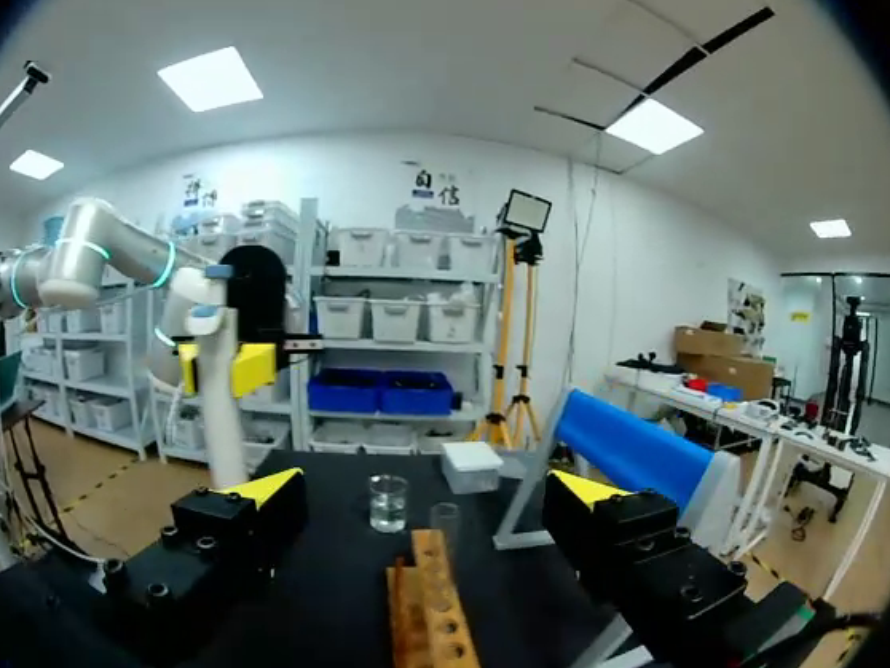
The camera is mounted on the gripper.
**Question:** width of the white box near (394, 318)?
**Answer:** The breadth of the white box near (394, 318) is about 0.26m.

